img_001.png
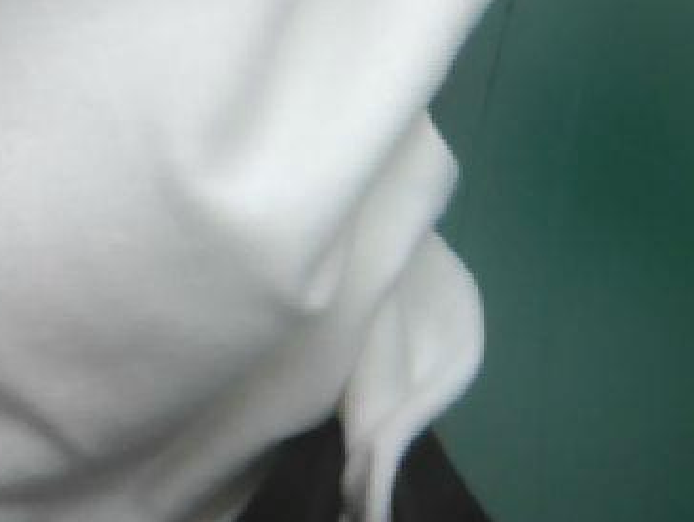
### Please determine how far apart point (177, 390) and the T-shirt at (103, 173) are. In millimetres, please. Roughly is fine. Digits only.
23

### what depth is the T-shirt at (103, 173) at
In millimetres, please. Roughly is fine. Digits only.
92

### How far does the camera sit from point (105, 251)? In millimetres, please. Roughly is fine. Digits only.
91

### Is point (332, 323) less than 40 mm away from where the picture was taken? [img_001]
nope

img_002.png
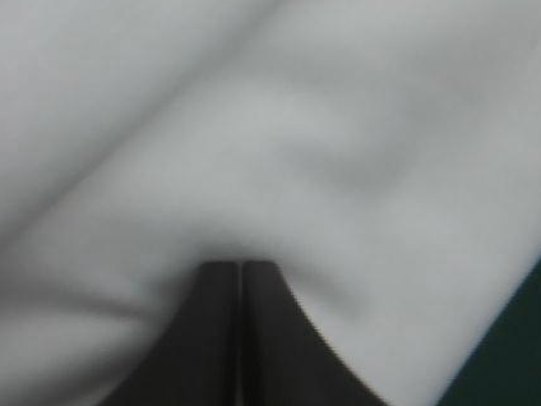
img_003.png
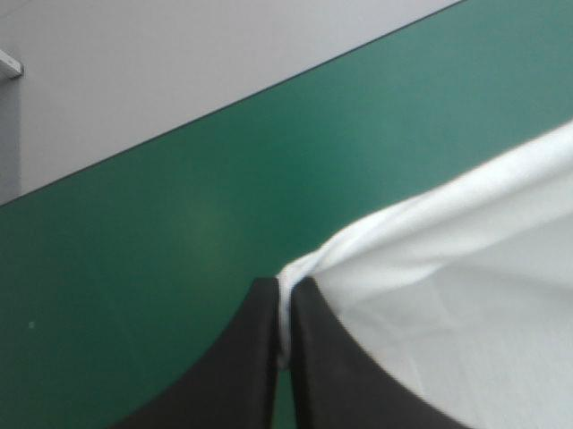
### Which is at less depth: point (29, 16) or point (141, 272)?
point (141, 272)

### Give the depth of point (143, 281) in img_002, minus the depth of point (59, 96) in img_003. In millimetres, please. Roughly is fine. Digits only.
-320

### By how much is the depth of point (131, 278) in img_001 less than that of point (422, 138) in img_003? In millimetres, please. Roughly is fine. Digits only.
207

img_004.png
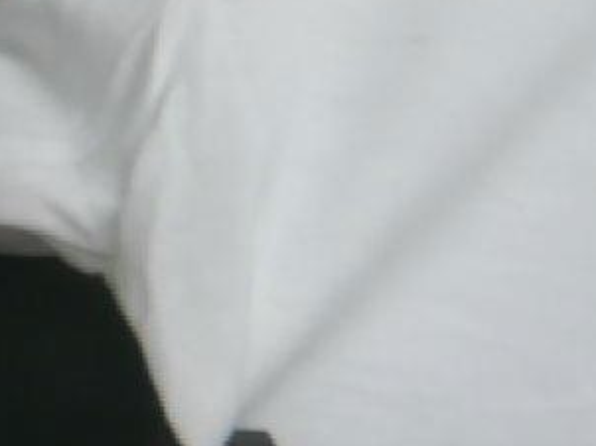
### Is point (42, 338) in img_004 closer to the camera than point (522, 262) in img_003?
yep

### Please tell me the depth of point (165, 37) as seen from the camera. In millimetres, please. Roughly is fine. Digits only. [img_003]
415

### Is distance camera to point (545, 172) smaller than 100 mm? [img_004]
nope

